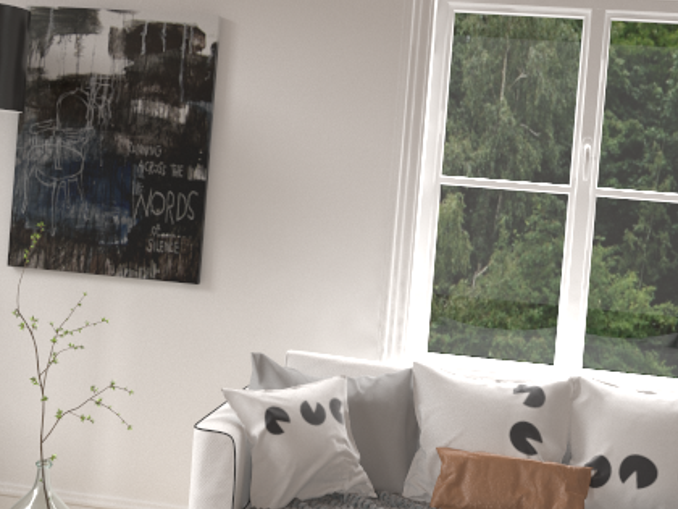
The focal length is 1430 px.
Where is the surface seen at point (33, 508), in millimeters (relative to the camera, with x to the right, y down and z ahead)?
(-914, 759, 4243)

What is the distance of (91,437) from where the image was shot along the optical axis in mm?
4917

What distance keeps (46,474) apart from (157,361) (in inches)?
28.0

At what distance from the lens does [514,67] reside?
4902 millimetres

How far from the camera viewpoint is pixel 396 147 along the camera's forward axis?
4.75 metres

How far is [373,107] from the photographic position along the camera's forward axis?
187 inches

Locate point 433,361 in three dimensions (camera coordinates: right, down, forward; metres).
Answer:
(0.32, 0.36, 4.96)

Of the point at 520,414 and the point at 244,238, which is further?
the point at 244,238

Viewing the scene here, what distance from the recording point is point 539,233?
4919mm

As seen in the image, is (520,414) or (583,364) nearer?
(520,414)

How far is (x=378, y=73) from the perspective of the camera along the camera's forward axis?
4750 mm

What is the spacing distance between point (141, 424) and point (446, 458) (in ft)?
4.42

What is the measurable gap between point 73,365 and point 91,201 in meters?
0.58

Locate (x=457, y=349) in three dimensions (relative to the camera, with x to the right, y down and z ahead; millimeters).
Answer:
(399, 323, 4966)

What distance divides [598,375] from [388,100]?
45.3 inches

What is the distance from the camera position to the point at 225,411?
13.0 feet

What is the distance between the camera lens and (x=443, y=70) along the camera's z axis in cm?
490

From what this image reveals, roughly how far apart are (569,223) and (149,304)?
1436mm

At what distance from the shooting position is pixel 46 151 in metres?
4.86

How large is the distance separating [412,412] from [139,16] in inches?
65.2
